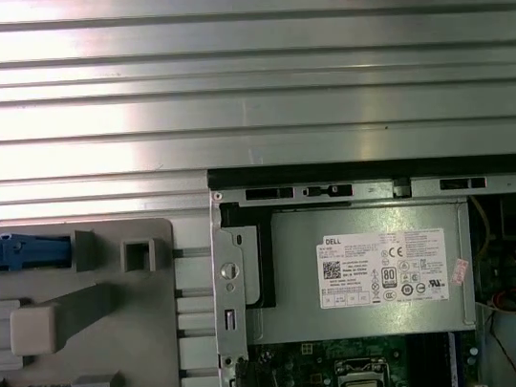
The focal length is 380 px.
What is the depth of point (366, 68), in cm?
38.5
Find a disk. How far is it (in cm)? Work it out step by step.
Pixel: (16, 251)
Edge pixels: (20, 234), (21, 270)
Apparent size = √((21 − 20)² + (270 − 234)²) = 36 px
Actual size ≈ 2.4 cm
Distance = focal length × actual size / apparent size = 380 × 2.4 / 36 = 25.3 cm
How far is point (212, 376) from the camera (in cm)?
37.3
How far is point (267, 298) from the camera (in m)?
0.210
